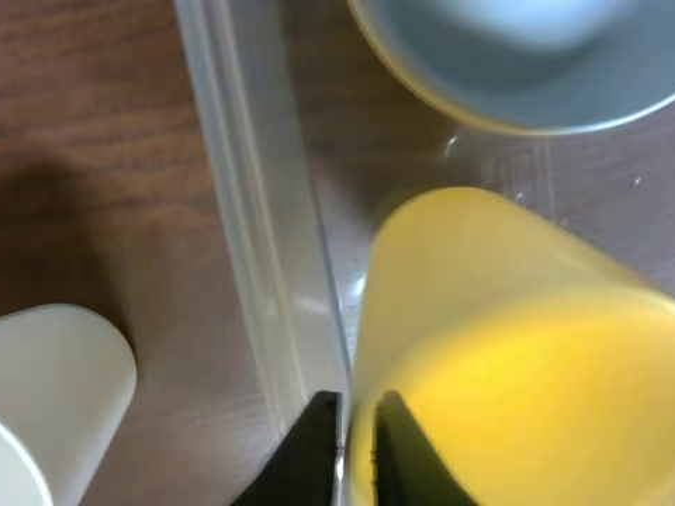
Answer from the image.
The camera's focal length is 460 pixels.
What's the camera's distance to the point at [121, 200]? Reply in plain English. In camera coordinates, the point at [121, 200] has a depth of 7.2 inches.
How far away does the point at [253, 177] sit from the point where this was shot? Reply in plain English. From the look of it, the point at [253, 177] is 7.2 inches from the camera.
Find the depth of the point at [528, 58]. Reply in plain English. The scene depth at the point at [528, 58] is 6.9 inches.
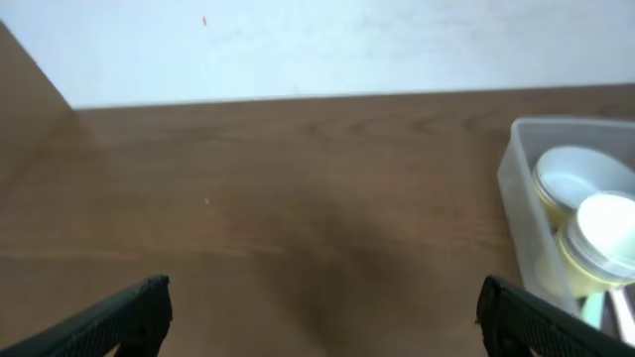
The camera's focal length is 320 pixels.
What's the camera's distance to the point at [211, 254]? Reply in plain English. In camera coordinates, the point at [211, 254] has a depth of 17.4 inches.
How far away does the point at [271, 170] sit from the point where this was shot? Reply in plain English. From the look of it, the point at [271, 170] is 21.1 inches from the camera.
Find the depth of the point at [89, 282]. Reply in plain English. The scene depth at the point at [89, 282] is 16.7 inches.
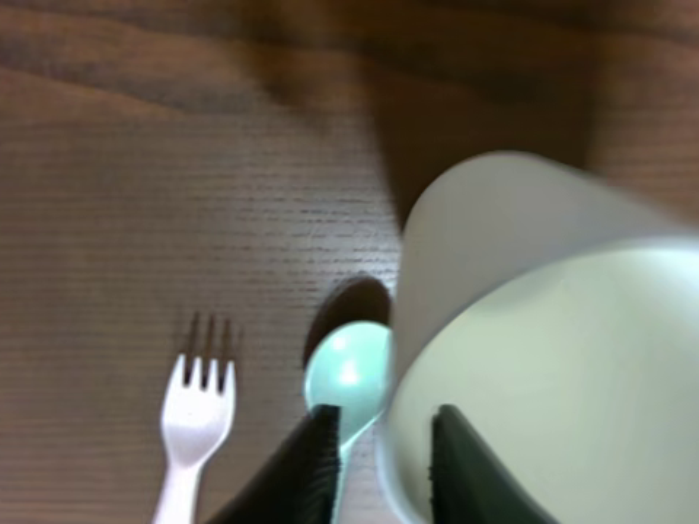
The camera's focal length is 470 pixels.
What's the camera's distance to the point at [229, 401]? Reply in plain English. In camera coordinates, the point at [229, 401] has a depth of 7.1 inches.
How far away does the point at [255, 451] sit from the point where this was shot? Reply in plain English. From the look of it, the point at [255, 451] is 7.7 inches from the camera.
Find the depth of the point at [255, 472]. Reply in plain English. The scene depth at the point at [255, 472] is 8.0 inches.
